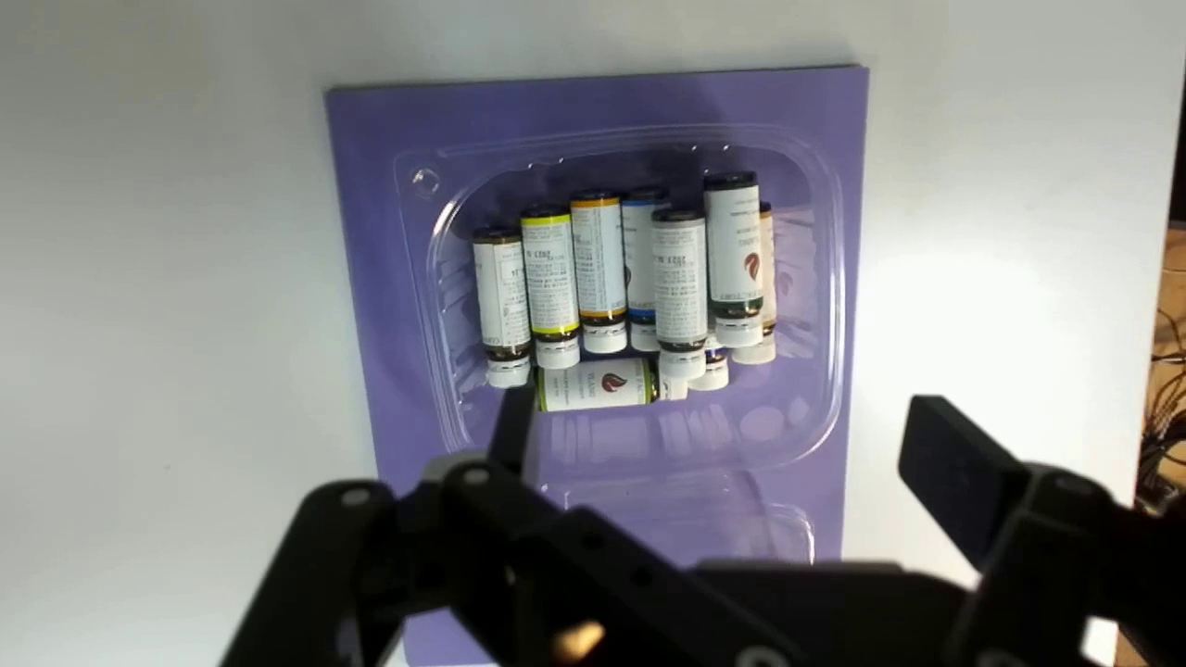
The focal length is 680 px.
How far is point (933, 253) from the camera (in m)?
0.35
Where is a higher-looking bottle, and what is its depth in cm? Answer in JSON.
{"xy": [730, 188], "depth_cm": 29.8}
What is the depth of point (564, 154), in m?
0.33
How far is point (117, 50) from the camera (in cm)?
31.7
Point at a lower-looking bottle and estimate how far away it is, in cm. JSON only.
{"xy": [615, 383], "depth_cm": 33.8}
